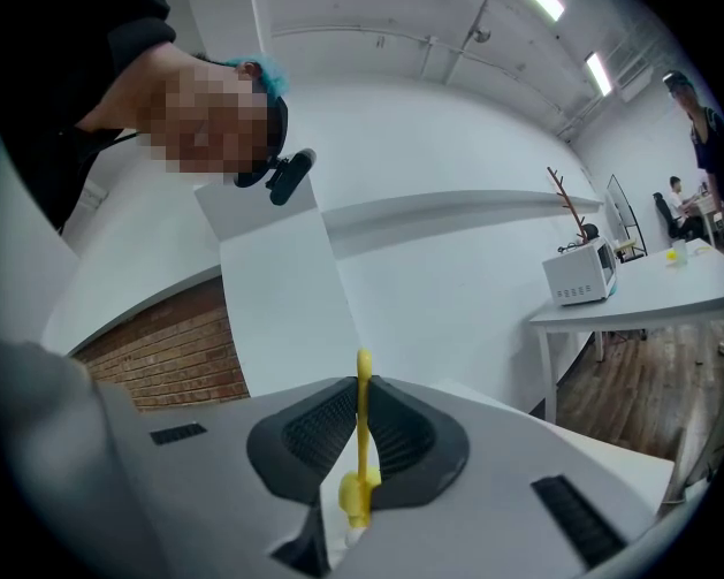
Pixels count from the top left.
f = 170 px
Quick one: depth of pixel x=307, y=245? Reply in plain English. Answer: Pixel x=307, y=245 sits about 0.559 m away.
Quick one: depth of pixel x=213, y=393? Reply in plain English. Answer: Pixel x=213, y=393 sits about 0.586 m away.
Quick one: depth of the thin brush handle near x=363, y=416? Reply in plain English. Answer: The thin brush handle near x=363, y=416 sits about 0.100 m away.
